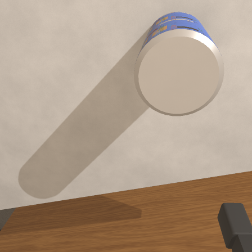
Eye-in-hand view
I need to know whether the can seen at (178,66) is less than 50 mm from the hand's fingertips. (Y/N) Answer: N
